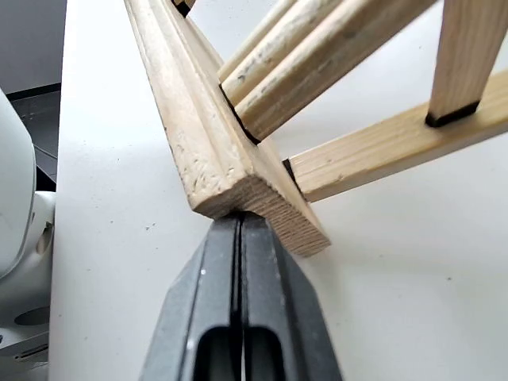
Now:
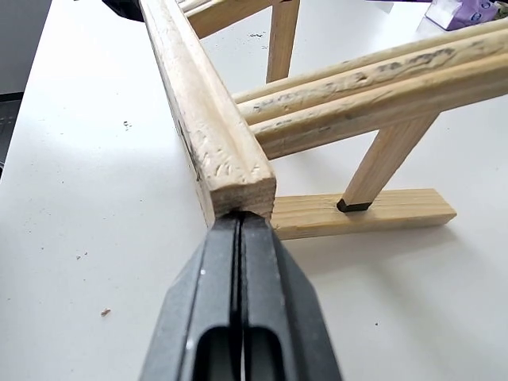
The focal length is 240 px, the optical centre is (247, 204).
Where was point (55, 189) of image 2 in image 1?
[115, 166]
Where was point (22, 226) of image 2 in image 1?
[91, 202]
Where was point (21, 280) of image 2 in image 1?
[100, 251]
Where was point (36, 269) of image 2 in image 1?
[113, 240]
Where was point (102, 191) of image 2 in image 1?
[160, 165]
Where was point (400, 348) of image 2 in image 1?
[489, 299]
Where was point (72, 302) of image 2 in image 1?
[153, 268]
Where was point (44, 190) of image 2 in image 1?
[105, 168]
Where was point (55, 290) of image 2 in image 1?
[135, 258]
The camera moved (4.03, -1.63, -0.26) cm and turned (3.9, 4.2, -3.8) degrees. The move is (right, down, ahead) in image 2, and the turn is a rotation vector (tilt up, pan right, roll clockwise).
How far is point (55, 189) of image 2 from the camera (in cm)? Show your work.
Match in image 1: (115, 166)
Lens distortion: small
With the camera's turn undone = (115, 166) rotated by (-3.9, -4.2, 3.8) degrees = (95, 172)
Shift in x = 95 − 55 = 40 px
Pixels from centre = 95 − 247 = -152 px
Depth = (focal length × move right − pixels from centre × move ahead) / shift = (240 × 4.03 − (-152) × (-0.26)) / 40 = (967.2 − 39.52) / 40 = 927.68 / 40 = 23.2 cm
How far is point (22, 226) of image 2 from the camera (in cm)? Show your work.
Match in image 1: (91, 202)
Lens distortion: small
With the camera's turn undone = (91, 202) rotated by (-3.9, -4.2, 3.8) degrees = (65, 207)
Shift in x = 65 − 22 = 43 px
Pixels from centre = 65 − 247 = -182 px
Depth = (focal length × move right − pixels from centre × move ahead) / shift = (240 × 4.03 − (-182) × (-0.26)) / 43 = (967.2 − 47.32) / 43 = 919.88 / 43 = 21.4 cm
